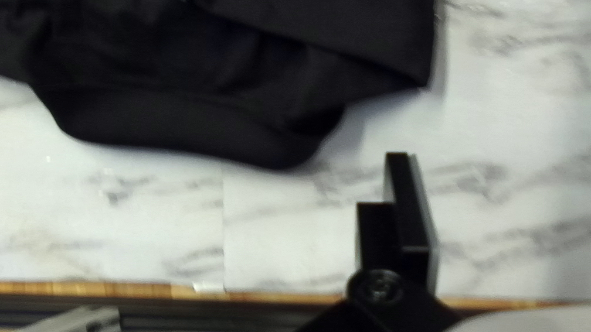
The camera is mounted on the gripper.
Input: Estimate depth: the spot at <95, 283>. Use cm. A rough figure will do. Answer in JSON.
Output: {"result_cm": 48}
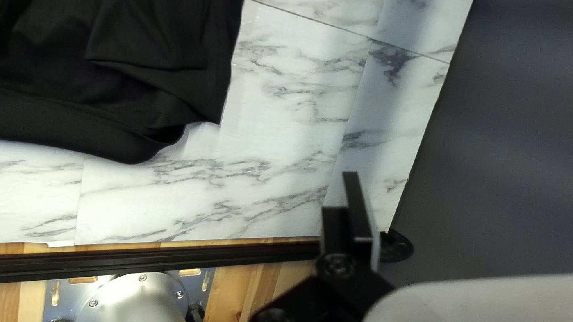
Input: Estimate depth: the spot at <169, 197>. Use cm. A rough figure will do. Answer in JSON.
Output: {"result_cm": 48}
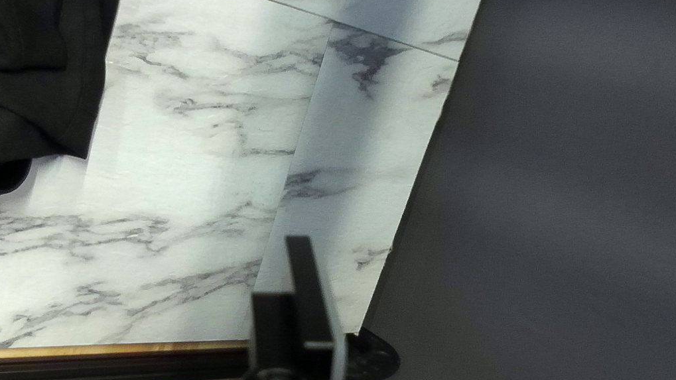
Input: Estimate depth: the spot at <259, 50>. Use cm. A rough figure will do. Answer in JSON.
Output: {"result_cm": 52}
